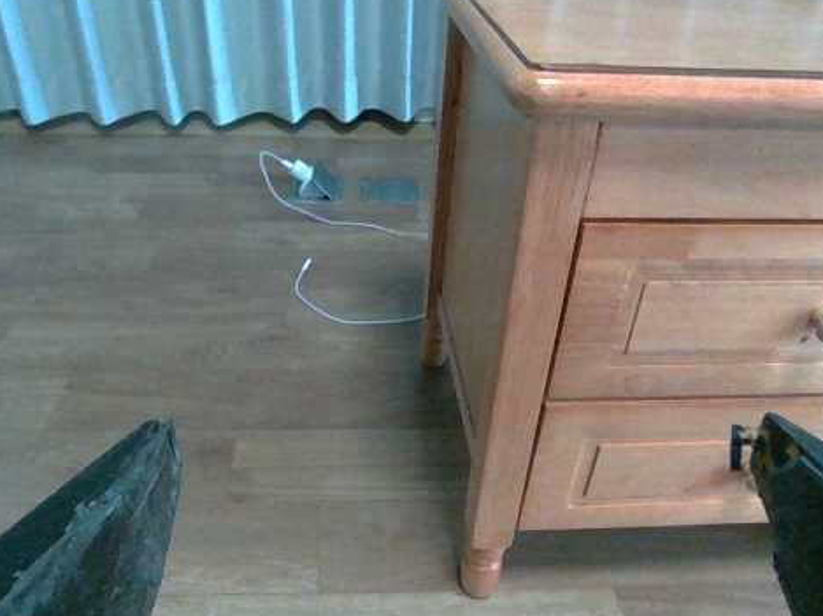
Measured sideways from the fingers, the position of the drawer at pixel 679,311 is 19.2 cm right.
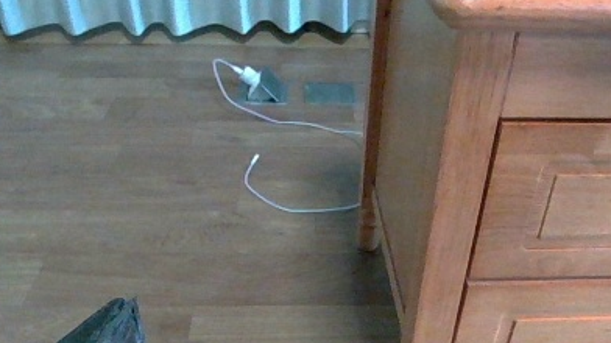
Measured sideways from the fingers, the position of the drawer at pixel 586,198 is 19.2 cm right.
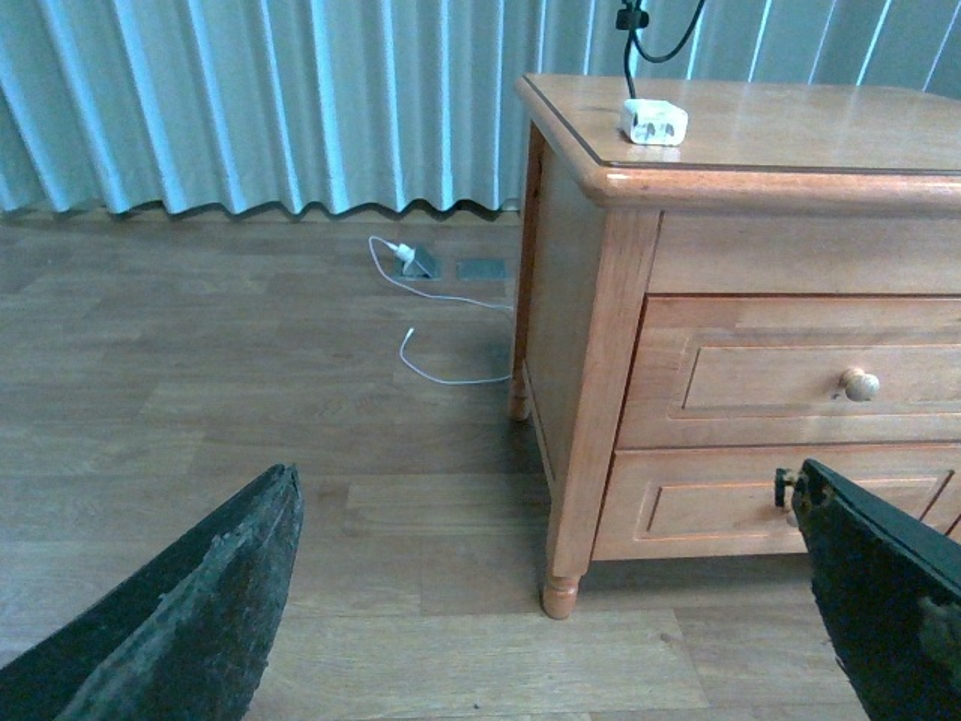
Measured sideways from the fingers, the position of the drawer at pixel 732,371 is 19.3 cm right.
